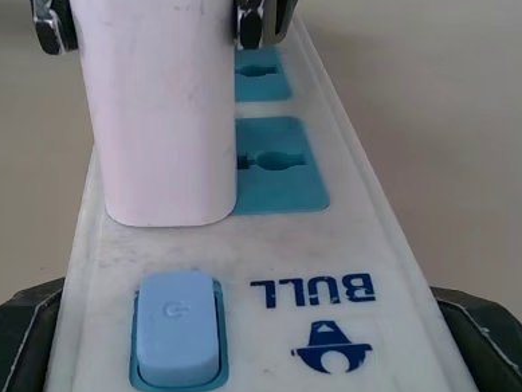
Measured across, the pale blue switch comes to 0.5 inches.
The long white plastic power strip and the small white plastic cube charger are 1.5 inches apart.
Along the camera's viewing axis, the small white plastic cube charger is 3.0 inches out.
